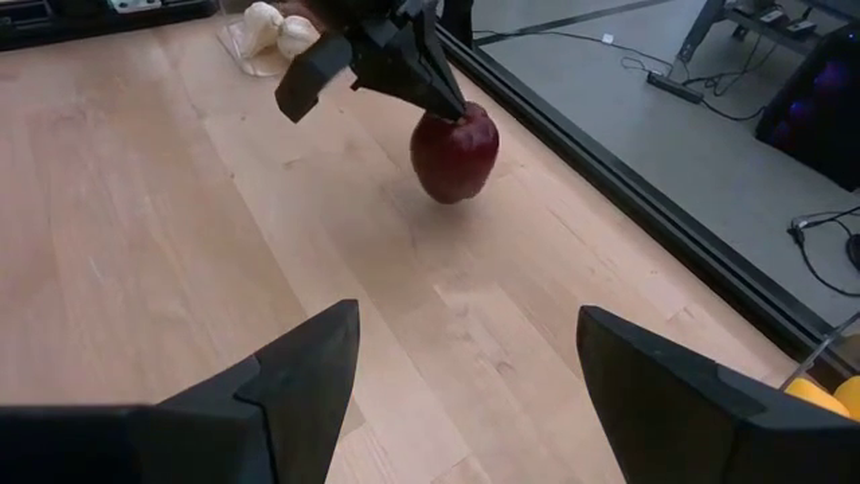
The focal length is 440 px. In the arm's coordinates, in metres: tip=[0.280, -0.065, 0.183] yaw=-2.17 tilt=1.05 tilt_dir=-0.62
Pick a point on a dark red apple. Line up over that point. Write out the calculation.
Dark red apple: pixel (452, 147)
Going straight down, the gripper lands at: (441, 481)
Offset right in the picture: about 0.006 m
Offset up in the picture: about 0.221 m
Picture right, in the arm's axes = (cos(yaw), sin(yaw)) = (cos(-2.17), sin(-2.17)) = (-0.564, -0.826)
Picture up, in the arm's axes = (-sin(yaw), cos(yaw)) = (0.826, -0.564)
Move = offset right * picture right + offset up * picture up = 0.006 * (-0.564, -0.826) + 0.221 * (0.826, -0.564) = (0.179, -0.130) m
Target = tip + move = (0.280, -0.065) + (0.179, -0.130) = (0.459, -0.195) m
Distance to move = sqrt(0.179^2 + (-0.130)^2) = 0.221 m
Lined up before the move (within 0.02 m)? 0.221 >= 0.02, so no
